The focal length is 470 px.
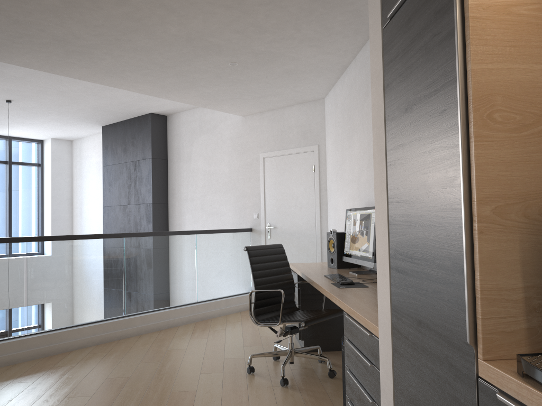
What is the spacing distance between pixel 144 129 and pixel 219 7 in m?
4.77

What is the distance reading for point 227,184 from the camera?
6.91 meters

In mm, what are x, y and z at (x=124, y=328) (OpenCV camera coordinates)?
(-1535, 1308, 4906)

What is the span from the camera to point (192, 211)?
24.3 ft

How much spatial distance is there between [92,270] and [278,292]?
2086 millimetres

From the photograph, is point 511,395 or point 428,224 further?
point 428,224

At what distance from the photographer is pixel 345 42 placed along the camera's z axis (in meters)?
4.00

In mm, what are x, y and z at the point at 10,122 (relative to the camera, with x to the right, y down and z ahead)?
(-4517, -1389, 8133)

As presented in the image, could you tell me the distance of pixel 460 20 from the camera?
3.82 feet

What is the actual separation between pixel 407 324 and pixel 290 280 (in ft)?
8.04

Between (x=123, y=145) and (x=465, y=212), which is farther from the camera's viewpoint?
(x=123, y=145)

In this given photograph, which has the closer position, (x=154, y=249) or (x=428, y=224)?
(x=428, y=224)

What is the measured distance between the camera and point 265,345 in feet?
14.7

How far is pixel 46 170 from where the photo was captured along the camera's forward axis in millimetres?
9733

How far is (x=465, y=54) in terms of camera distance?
1162 millimetres

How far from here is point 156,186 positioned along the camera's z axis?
25.1 feet

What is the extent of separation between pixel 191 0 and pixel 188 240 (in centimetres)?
317

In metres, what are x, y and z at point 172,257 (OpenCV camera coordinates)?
(-1.16, 0.64, 5.54)

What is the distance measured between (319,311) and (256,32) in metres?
2.28

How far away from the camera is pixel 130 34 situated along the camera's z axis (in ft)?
12.2

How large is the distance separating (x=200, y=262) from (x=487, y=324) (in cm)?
498

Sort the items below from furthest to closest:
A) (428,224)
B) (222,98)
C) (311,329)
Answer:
(222,98)
(311,329)
(428,224)

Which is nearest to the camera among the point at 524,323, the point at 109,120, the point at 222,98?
the point at 524,323
